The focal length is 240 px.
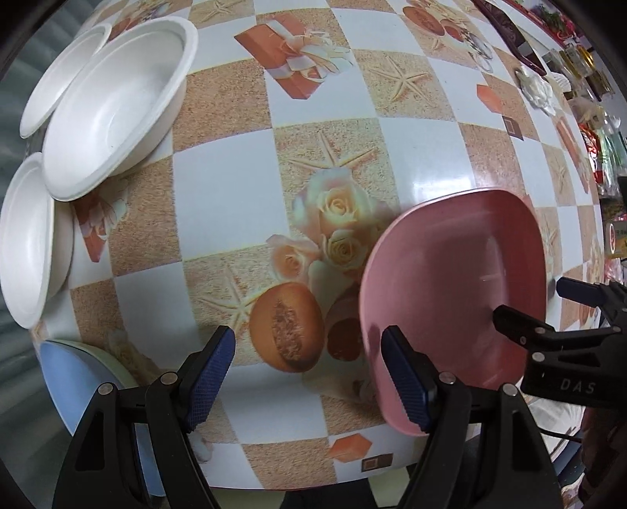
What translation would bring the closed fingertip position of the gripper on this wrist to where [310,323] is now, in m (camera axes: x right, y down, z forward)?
(0.001, 0.003, 0.023)

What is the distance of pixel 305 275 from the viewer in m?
0.15

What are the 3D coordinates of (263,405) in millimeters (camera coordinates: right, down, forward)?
(-34, 104, 156)

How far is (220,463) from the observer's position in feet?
0.52

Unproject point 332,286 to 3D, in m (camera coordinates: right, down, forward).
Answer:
(0.014, 0.013, 0.152)

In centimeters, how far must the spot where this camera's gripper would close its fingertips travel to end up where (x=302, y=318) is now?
2.3

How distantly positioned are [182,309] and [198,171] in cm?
9.6

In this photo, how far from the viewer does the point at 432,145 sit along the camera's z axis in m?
0.15

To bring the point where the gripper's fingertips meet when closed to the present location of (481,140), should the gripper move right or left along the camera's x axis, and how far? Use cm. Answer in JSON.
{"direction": "right", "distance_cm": 14.9}

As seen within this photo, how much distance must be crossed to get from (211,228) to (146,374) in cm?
13.2

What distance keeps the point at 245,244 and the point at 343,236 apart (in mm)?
62

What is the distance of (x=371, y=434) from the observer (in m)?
0.16

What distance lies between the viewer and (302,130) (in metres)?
0.15

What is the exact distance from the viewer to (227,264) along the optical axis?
5.87 inches

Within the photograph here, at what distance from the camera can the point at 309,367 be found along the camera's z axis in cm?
15.6

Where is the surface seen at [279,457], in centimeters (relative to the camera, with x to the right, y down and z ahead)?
(-2.6, 16.5, 15.9)

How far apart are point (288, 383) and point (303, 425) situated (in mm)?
42

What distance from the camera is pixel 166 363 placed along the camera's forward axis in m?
0.15

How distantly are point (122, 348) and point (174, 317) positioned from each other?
0.229ft

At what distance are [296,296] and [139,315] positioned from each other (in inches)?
4.82

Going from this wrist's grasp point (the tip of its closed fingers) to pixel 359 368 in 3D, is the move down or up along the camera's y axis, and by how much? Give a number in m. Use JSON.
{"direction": "down", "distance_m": 0.037}

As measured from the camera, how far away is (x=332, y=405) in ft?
0.52
